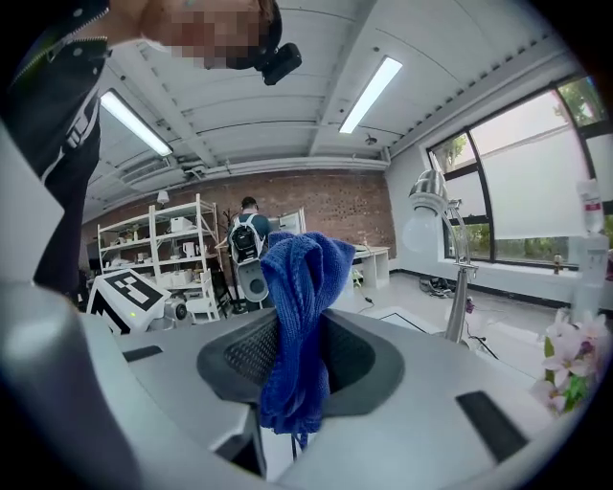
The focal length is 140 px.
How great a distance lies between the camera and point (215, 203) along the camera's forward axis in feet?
8.484

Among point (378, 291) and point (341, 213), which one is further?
point (341, 213)

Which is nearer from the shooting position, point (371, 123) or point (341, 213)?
point (371, 123)

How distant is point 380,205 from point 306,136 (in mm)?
2242

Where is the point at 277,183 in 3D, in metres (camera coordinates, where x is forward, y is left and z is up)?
(2.789, 0.560, 1.191)

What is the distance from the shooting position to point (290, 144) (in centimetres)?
246.1

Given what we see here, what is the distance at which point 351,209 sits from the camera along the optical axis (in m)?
3.039

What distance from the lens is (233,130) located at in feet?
5.478

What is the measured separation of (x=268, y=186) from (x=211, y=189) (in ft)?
3.941

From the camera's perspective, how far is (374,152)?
294.5cm

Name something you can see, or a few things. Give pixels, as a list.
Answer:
- cloth (305, 268)

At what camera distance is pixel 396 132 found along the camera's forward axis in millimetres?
2144

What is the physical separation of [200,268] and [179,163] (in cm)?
200.5

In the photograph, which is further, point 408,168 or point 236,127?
point 408,168

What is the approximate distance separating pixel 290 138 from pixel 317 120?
632 millimetres

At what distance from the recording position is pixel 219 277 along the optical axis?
2374 mm

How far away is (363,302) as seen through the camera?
6.901ft

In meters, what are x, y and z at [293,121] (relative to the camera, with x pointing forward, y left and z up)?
(1.866, 0.177, 1.881)
